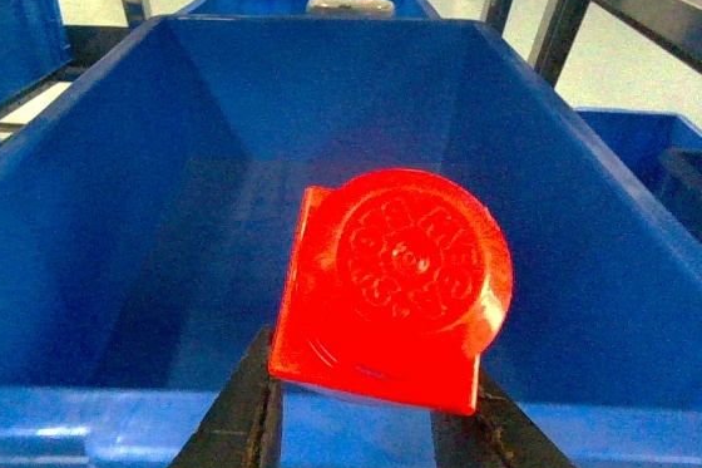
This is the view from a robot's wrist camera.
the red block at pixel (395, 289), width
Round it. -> 3 centimeters
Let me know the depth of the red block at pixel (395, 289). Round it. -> 7 centimeters
